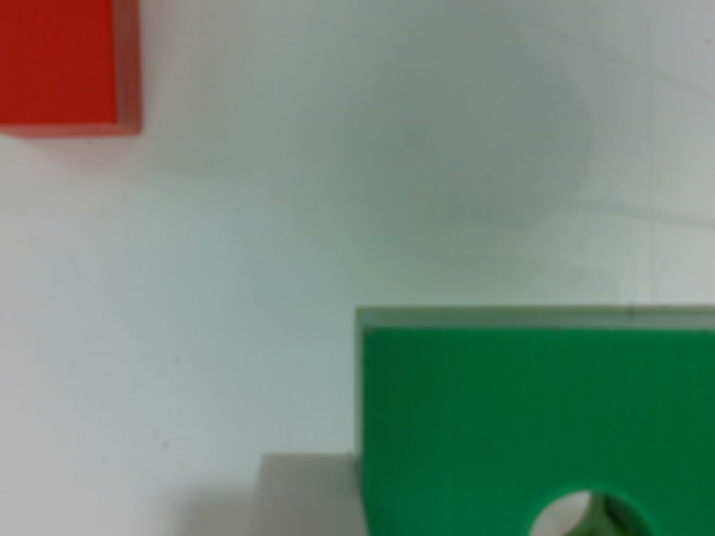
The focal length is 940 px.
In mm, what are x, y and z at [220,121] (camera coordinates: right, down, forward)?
(-31, -33, 213)

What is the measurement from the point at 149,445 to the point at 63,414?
21 mm

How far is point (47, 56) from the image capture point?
0.596ft

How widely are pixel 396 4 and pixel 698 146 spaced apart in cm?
7.6

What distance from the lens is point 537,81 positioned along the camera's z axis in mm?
215

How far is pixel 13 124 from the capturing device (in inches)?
7.22

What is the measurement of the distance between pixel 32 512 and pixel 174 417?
0.039m

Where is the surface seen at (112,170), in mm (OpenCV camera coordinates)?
(-55, -22, 212)

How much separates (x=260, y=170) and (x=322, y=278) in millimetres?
28

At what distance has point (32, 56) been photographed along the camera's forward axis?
0.595 ft

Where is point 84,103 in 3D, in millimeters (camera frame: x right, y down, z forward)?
(-53, -32, 183)

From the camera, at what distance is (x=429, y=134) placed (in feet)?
0.706

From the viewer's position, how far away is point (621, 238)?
0.721 feet

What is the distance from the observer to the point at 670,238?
220 millimetres

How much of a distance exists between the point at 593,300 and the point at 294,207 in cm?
7.2

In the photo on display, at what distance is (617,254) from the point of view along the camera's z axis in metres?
0.220

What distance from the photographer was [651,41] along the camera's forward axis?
0.216 meters

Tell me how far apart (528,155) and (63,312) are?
0.368 ft
